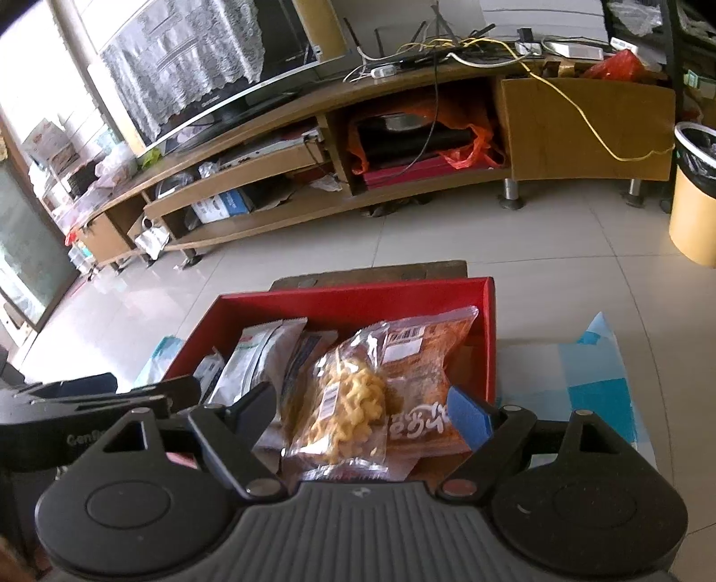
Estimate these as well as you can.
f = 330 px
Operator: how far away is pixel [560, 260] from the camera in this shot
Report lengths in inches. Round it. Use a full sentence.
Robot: Pixel [560, 260] sits 25 inches from the camera.
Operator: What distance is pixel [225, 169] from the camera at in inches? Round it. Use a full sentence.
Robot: In this image, the depth of pixel [225, 169] is roughly 31 inches.
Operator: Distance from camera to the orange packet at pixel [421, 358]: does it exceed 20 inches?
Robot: No
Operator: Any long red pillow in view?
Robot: No
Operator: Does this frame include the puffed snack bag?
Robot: Yes
